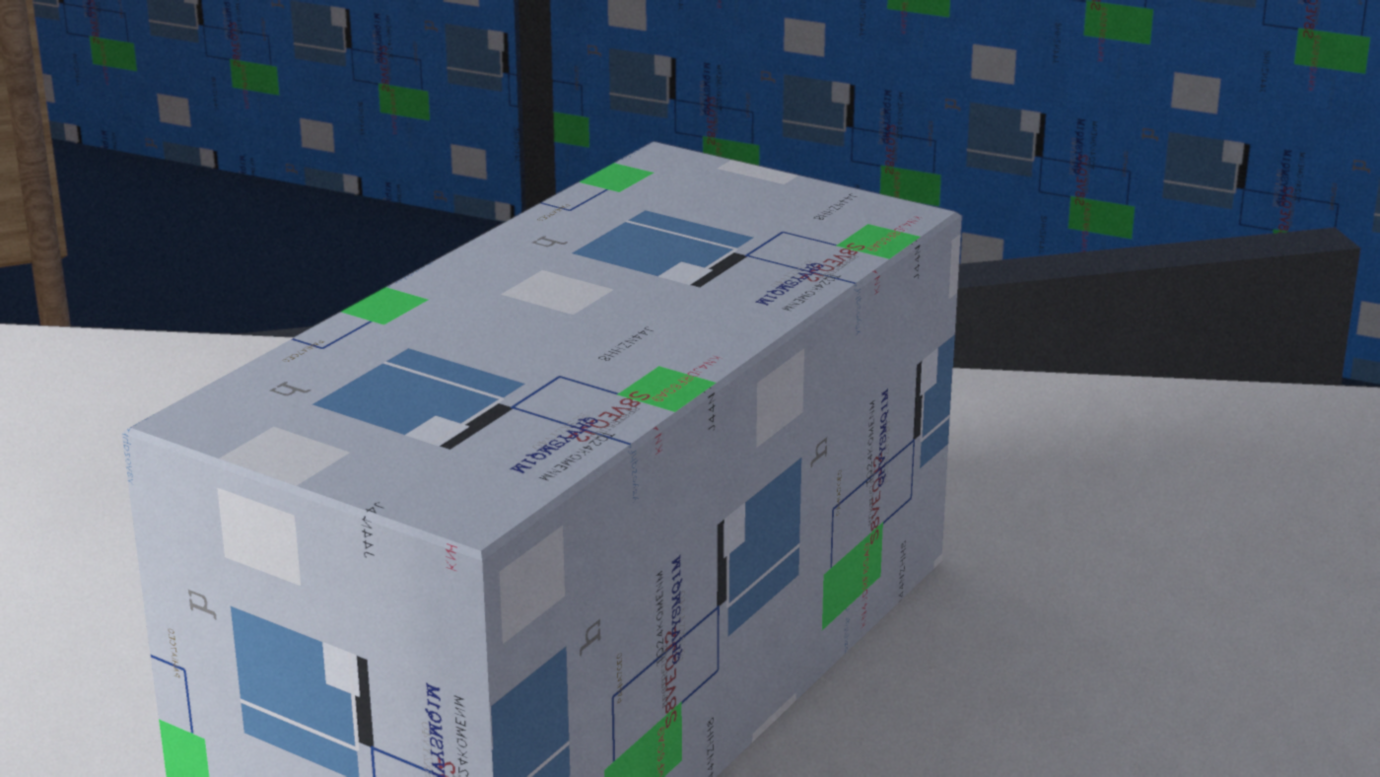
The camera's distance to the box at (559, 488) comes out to 301 millimetres.
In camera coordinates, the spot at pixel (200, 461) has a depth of 309 millimetres.
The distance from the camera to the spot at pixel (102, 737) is 369 millimetres.
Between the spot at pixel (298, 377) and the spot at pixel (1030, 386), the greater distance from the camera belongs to the spot at pixel (1030, 386).
